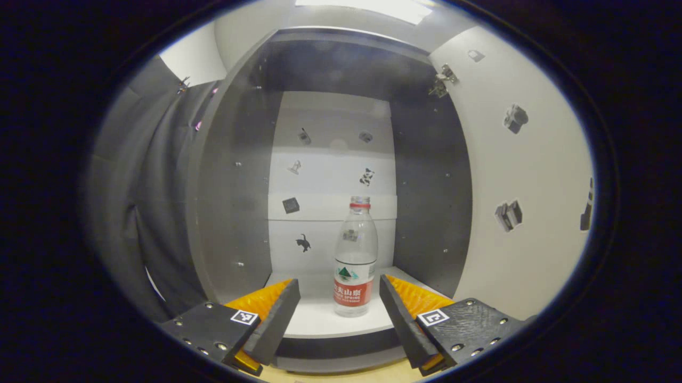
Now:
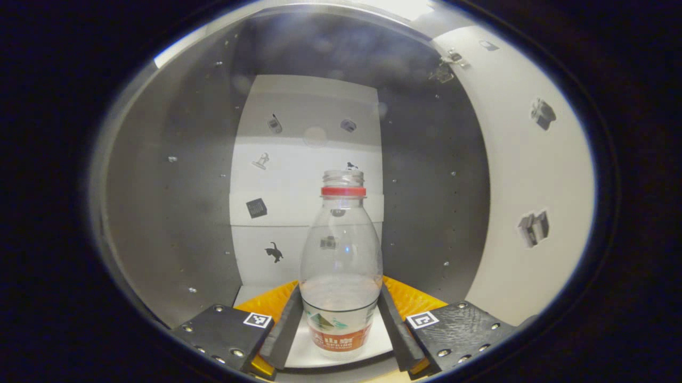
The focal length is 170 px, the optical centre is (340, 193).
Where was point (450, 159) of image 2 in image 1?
[445, 163]
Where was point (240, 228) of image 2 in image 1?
[276, 222]
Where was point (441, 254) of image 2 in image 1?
[441, 242]
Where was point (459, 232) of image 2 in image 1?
[453, 222]
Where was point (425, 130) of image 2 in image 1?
[427, 140]
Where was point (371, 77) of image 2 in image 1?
[383, 93]
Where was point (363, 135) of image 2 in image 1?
[378, 145]
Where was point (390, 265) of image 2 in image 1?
[401, 256]
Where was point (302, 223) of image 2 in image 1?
[328, 218]
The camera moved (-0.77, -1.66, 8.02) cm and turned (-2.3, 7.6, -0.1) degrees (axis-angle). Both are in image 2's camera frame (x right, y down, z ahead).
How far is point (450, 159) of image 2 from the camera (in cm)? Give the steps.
Same point in image 1: (445, 163)
Lens distortion: too large to triangulate
Depth ~ 22.7 cm
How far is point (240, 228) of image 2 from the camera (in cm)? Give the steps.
Same point in image 1: (276, 222)
Lens distortion: too large to triangulate
Depth ~ 31.7 cm
